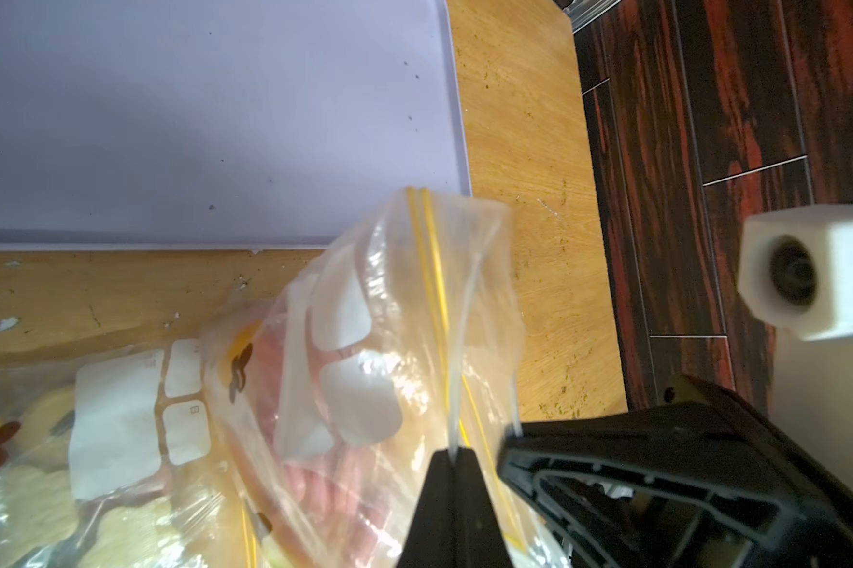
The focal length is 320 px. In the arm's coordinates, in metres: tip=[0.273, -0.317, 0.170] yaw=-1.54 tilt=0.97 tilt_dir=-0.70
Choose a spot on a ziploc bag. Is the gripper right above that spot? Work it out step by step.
Ziploc bag: pixel (102, 480)
Where the gripper would land: (273, 404)
Gap right in the picture ≈ -0.073 m
Gap up in the picture ≈ -0.018 m
Picture right, in the arm's axes = (cos(yaw), sin(yaw)) = (cos(-1.54), sin(-1.54)) = (0.031, -1.000)
Picture up, in the arm's axes = (-sin(yaw), cos(yaw)) = (1.000, 0.031)
Move = gap right × picture right + gap up × picture up = -0.073 × (0.031, -1.000) + (-0.018) × (1.000, 0.031) = (-0.020, 0.072) m
Target = tip + move = (0.273, -0.317) + (-0.020, 0.072) = (0.253, -0.245) m
Distance to move = √((-0.020)² + 0.072²) = 0.075 m
Lined up (within 0.02 m)? 0.075 ≥ 0.02, so no
